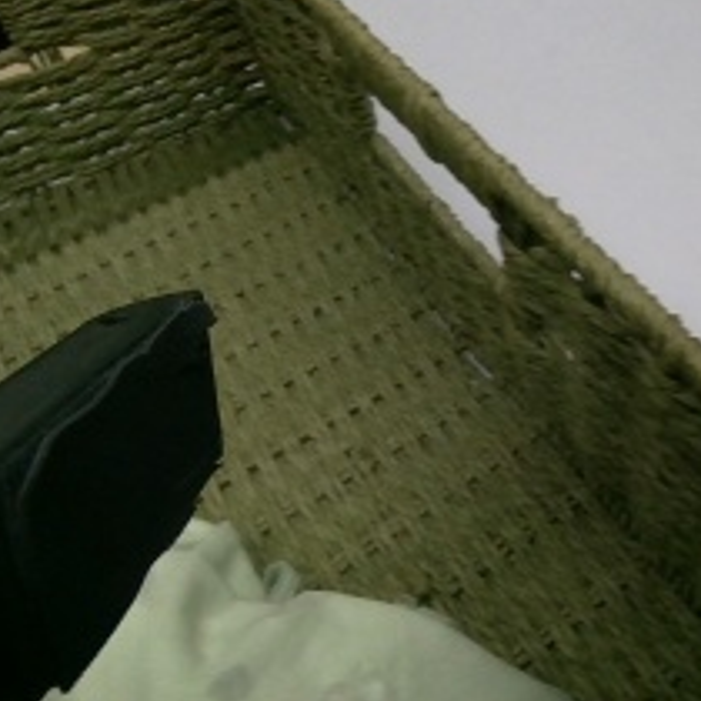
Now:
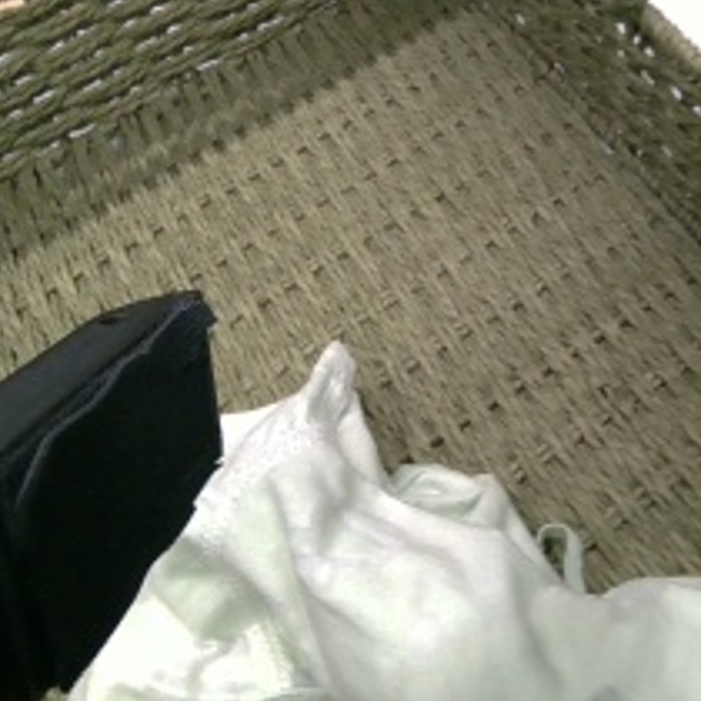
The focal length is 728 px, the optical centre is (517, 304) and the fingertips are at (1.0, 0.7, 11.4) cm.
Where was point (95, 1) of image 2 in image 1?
out of view
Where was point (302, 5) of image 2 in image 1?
[149, 135]
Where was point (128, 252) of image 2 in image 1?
out of view
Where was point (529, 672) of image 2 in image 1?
[174, 654]
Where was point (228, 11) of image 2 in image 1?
[78, 137]
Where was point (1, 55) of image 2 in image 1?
out of view
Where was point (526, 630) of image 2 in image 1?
[188, 625]
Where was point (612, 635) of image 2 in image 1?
[259, 626]
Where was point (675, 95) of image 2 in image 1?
[403, 203]
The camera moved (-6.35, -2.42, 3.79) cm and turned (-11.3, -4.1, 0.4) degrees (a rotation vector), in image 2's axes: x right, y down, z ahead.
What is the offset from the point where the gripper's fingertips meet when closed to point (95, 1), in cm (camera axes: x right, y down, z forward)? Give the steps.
Same point in image 1: out of view, so can't triangulate
Estimated depth ≈ 25.1 cm
Right of the camera ≈ -14.8 cm
Down from the camera ≈ -10.6 cm
Offset = (right, down, depth) - fingertips = (-14.8, -10.6, 25.1) - (1.0, 0.7, 11.4) = (-15.8, -11.3, 13.7) cm
Between the fingers? no
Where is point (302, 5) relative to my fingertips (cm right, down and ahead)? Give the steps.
Same point in image 1: (149, 135)
Lens distortion: small
Corrected for the turn = (149, 135) rotated by (11.3, 4.1, -0.4) degrees = (189, -14)
Shift in x = 189 - 302 = -113 px
Pixels from centre = 189 - 517 = -328 px
Depth = (focal length × move right - pixels from centre × move ahead) / shift = (728 × (-6.35) - (-328) × 3.79) / (-113) = (-4622.8 - (-1243.12)) / (-113) = -3379.68 / (-113) = 29.9 cm
Right of the camera = (x - centre x) × depth / focal length = (302 - 517) × 29.9 / 728 = -8.8 cm
Down from the camera = (y - centre y) × depth / focal length = (5 - 304) × 29.9 / 728 = -12.3 cm
Offset = (right, down, depth) - fingertips = (-8.8, -12.3, 29.9) - (1.0, 0.7, 11.4) = (-9.8, -13.0, 18.5) cm
Between the fingers? no
